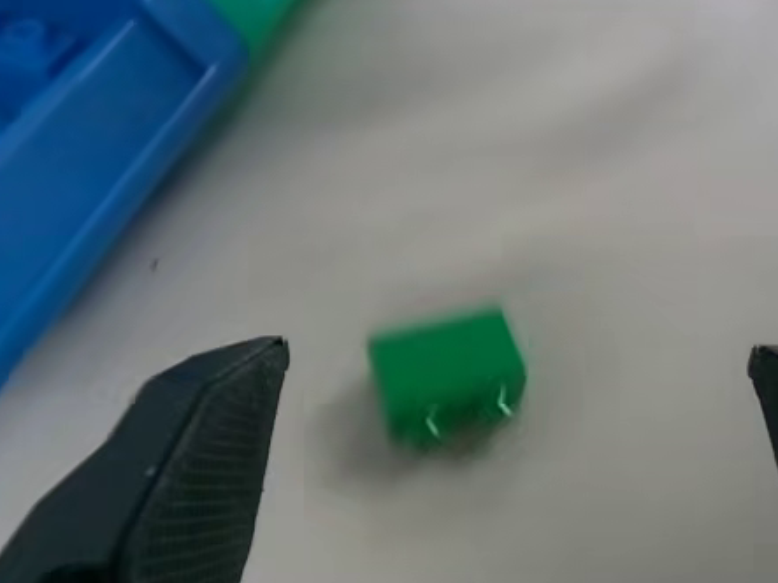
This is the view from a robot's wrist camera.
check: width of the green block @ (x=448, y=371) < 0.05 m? Yes
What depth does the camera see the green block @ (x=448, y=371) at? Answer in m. 0.146
